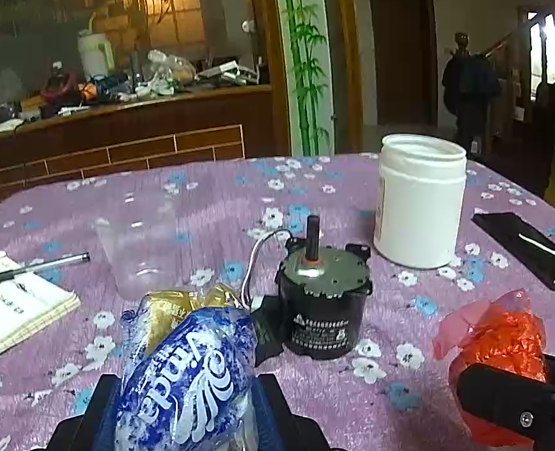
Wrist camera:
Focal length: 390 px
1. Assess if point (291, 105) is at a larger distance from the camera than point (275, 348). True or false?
true
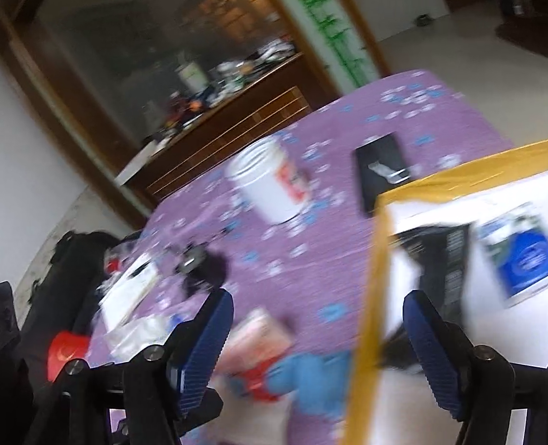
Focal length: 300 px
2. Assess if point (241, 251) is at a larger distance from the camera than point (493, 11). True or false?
false
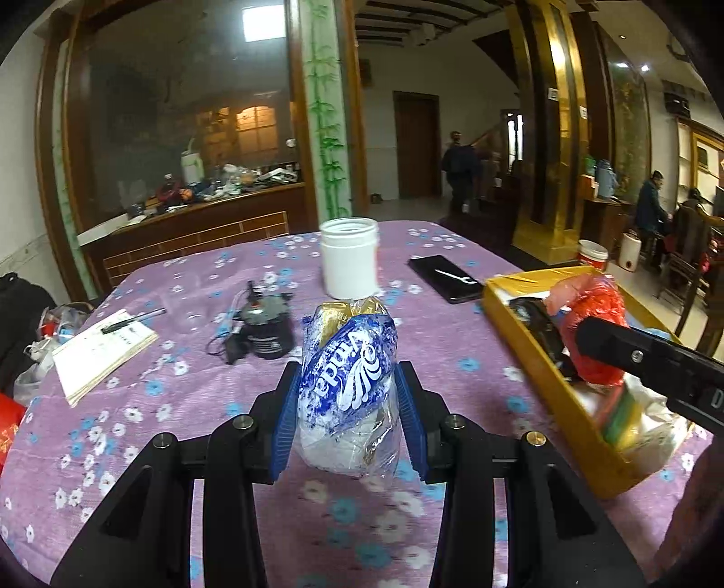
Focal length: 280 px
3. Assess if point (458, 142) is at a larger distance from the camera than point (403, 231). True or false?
true
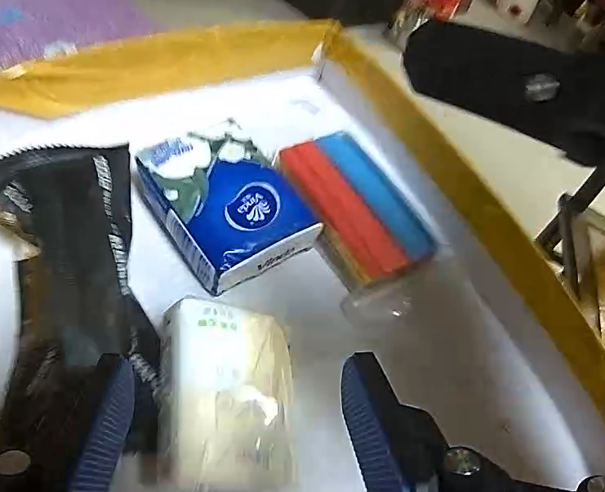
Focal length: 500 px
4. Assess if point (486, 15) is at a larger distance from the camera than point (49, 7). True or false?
true
